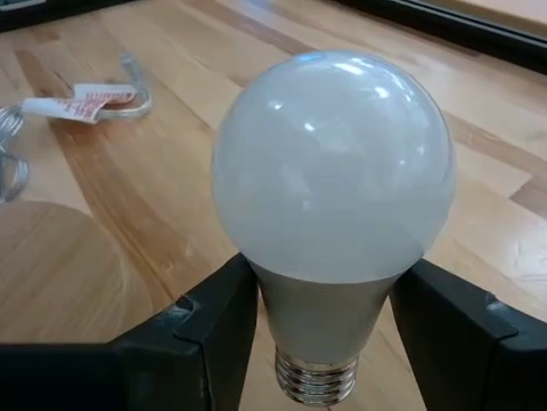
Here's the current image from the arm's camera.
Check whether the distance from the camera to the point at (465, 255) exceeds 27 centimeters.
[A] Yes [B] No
B
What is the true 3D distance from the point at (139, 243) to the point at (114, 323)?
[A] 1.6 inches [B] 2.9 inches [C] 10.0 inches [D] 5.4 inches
B
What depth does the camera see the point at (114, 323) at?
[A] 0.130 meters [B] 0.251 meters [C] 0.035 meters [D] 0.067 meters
A
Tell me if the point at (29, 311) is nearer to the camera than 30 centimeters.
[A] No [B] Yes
B
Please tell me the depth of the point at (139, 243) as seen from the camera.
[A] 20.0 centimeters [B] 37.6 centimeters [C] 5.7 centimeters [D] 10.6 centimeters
A
